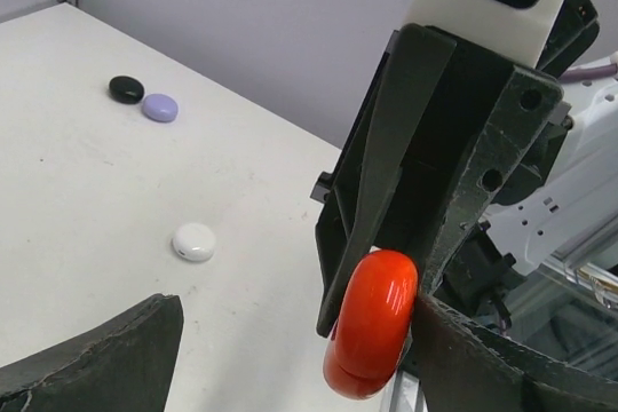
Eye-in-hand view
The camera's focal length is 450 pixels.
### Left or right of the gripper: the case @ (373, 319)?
Right.

